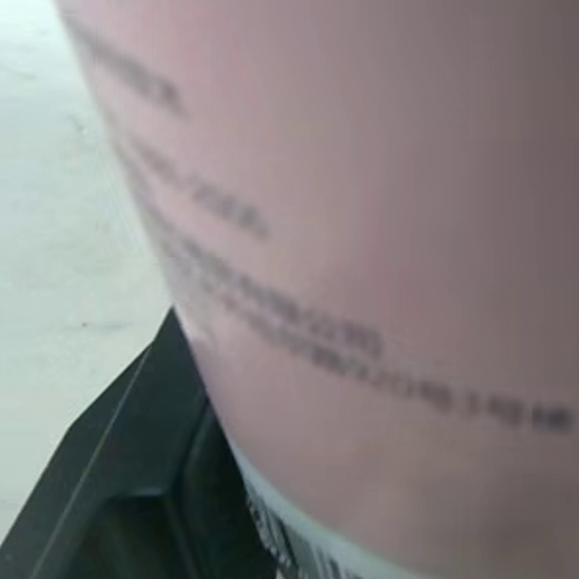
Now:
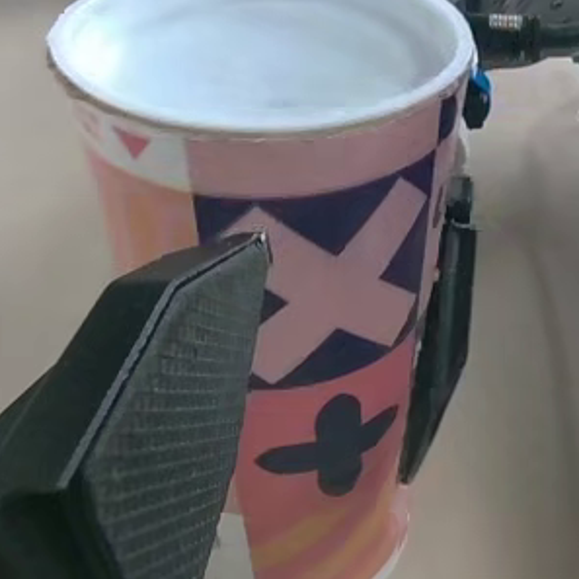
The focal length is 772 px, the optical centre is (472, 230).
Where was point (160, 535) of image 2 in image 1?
on the gripper
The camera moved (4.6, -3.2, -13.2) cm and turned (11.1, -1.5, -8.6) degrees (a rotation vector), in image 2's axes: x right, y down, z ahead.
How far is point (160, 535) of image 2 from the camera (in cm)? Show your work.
Match in image 1: it moves with the camera, so can't triangulate
Depth ~ 6.8 cm
